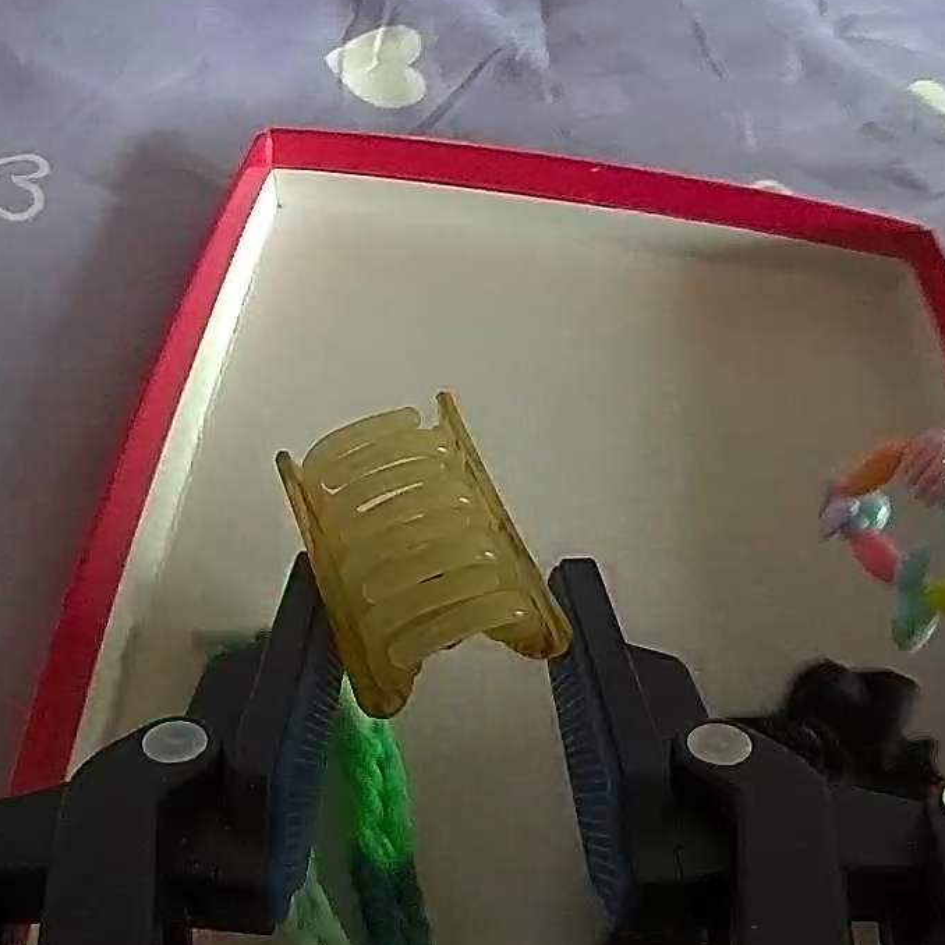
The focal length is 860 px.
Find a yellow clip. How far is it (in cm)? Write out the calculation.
Location: (417, 556)
Opposite edges: (320, 589), (509, 518)
Size in pixels = √((509 - 320)² + (589 - 518)²) = 202 px
Physical size ≈ 2.5 cm
Depth = focal length · physical size / size in pixels = 860 · 2.5 / 202 = 10.6 cm
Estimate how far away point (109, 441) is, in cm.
18.4
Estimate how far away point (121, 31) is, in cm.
27.3
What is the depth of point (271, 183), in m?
0.242
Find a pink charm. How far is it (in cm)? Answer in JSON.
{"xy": [937, 462], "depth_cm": 13.2}
